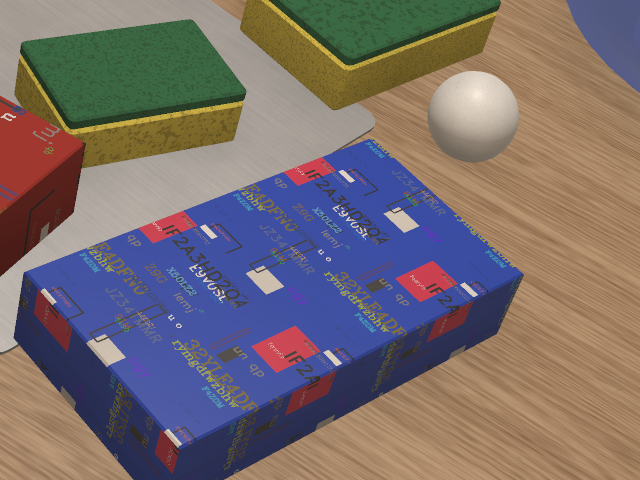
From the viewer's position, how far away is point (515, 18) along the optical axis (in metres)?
0.830

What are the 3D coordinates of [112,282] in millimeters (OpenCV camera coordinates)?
(-76, 16, 557)

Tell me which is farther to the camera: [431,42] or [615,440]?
[431,42]

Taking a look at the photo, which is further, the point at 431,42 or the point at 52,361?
the point at 431,42

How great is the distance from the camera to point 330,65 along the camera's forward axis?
71.5 cm

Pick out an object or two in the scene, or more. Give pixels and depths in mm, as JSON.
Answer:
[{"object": "sponge", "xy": [132, 90], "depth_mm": 652}, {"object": "box", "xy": [261, 313], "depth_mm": 564}]

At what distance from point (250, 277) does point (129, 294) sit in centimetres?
4.9

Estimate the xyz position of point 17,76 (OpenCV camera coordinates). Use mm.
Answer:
(-133, -72, 669)

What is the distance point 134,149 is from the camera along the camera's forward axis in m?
0.660

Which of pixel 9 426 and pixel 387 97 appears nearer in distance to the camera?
pixel 9 426

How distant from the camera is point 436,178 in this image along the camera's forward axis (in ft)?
2.333

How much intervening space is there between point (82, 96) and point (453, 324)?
184 mm

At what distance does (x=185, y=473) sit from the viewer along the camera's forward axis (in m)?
0.524

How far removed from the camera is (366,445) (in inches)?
22.87

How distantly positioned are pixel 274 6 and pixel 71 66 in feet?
0.395

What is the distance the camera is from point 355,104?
73.5cm

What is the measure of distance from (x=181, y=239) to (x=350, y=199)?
79 mm

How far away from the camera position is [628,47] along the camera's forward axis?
0.824 m
